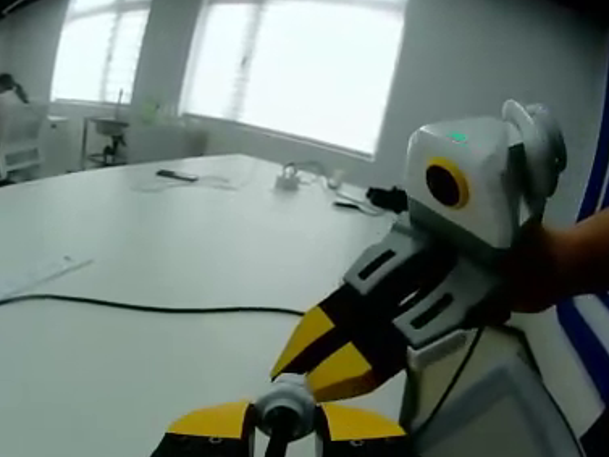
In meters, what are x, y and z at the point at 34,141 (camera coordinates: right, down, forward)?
(-2.289, -0.805, 2.196)

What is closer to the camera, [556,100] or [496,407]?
[496,407]

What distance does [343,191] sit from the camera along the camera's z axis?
1.78 metres

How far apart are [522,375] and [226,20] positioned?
310.4 centimetres

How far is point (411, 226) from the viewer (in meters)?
0.21

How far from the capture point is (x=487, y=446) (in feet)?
0.83

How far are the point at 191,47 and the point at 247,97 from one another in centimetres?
79.9

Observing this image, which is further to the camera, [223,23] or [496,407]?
[223,23]

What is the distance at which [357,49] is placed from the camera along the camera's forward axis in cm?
220.4

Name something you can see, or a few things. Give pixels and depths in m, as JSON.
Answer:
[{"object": "gland", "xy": [286, 407], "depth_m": 0.108}]

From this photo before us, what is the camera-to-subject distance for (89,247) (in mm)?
594

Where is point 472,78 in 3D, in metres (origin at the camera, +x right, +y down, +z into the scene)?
(1.130, -1.018, 1.940)

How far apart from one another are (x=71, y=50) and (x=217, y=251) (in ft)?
14.57

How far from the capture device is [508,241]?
14.5cm

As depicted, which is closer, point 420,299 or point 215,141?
point 420,299

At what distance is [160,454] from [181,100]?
3.16 m

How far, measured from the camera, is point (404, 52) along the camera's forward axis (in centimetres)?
207.1

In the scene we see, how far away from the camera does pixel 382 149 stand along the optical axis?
7.467 feet
